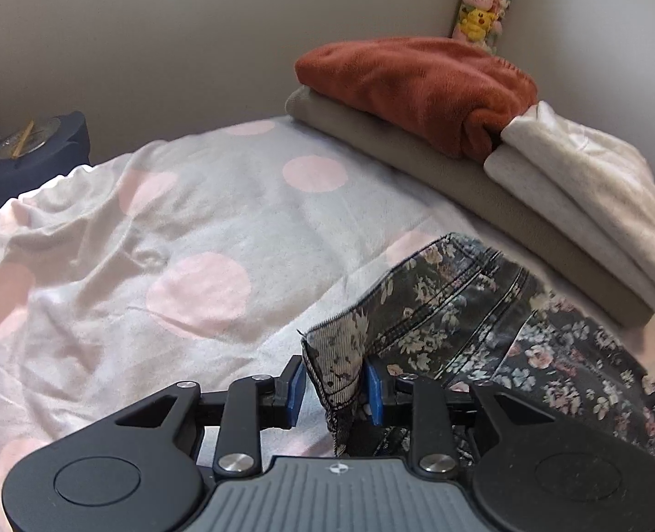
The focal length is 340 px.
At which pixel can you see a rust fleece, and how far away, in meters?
(419,85), 0.291 meters

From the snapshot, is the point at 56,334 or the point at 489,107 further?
the point at 489,107

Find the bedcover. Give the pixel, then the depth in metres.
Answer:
[176,232], 0.252 metres

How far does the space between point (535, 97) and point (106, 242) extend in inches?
20.99

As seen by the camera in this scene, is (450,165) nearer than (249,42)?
Yes

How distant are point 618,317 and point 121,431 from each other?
0.38 m

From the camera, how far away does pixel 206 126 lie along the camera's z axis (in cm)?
109.6

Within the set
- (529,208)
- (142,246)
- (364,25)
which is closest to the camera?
(142,246)

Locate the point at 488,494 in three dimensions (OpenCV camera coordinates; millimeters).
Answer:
(28, 40, 46)

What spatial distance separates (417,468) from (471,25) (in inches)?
70.64

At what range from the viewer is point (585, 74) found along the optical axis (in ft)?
3.47

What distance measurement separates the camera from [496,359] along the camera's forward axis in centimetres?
18.2

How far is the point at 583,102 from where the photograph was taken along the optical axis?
112.9 centimetres

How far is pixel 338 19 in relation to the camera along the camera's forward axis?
106.1 centimetres

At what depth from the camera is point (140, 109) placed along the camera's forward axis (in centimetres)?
90.4

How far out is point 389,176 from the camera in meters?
0.36

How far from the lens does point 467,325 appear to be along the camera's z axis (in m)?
0.20

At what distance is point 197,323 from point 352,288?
0.10m

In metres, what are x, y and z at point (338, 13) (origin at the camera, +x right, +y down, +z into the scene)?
(0.029, -0.950, 1.045)

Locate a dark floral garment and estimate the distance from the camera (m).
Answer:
(464, 305), 0.205 m

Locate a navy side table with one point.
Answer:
(54, 152)
